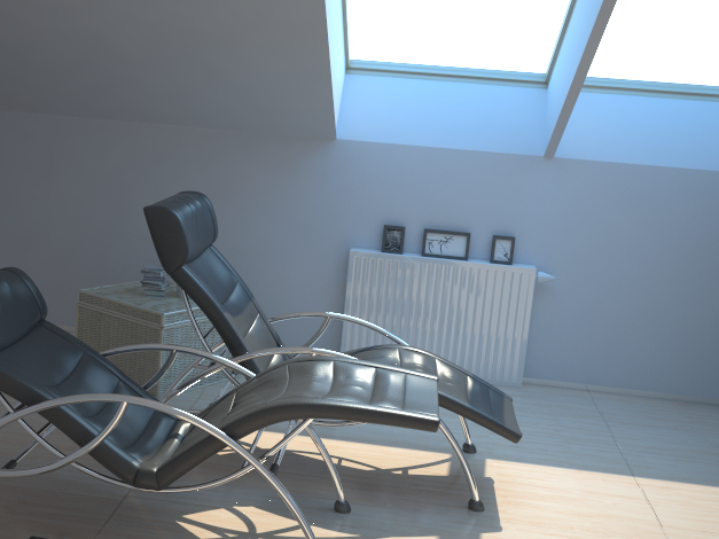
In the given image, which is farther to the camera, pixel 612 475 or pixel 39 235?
pixel 39 235

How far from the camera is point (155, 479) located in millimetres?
3798

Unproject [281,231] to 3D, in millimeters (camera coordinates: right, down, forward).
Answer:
(-524, -258, 6795)

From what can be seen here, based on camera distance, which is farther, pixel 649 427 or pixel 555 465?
pixel 649 427

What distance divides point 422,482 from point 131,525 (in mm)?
1491

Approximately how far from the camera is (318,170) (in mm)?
6709

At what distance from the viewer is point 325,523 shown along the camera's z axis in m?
4.38

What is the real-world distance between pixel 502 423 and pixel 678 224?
2532 millimetres

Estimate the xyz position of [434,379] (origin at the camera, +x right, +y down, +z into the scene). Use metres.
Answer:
(0.31, 0.46, 4.27)

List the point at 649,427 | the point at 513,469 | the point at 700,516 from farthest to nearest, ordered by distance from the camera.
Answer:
1. the point at 649,427
2. the point at 513,469
3. the point at 700,516

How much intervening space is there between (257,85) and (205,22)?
2.32 feet

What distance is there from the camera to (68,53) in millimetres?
5903

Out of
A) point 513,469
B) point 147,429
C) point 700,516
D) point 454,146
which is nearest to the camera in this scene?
point 147,429

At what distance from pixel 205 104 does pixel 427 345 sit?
2.12m

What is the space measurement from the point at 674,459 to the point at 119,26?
385 centimetres

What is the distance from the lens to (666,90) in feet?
22.1

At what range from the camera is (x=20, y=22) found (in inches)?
221

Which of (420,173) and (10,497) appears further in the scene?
(420,173)

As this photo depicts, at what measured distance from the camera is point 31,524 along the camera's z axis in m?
4.05

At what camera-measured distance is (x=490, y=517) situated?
463 centimetres

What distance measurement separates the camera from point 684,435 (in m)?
6.12

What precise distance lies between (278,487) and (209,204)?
77.4 inches

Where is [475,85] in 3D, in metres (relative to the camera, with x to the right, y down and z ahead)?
(0.76, -1.21, 6.80)
